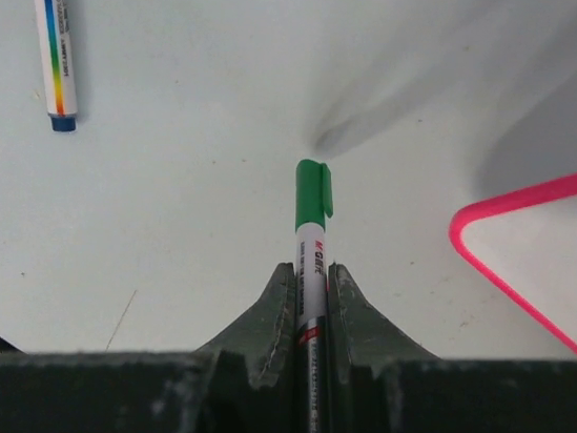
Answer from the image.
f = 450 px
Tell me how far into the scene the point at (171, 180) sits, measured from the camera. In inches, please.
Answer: 8.0 inches
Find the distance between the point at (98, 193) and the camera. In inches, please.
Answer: 8.1 inches
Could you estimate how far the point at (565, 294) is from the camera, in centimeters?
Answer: 18.0 centimeters
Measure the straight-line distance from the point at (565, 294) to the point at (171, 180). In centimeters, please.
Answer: 17.5 centimeters
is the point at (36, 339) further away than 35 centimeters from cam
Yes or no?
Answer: No
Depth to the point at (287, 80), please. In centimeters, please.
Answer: 18.6 centimeters
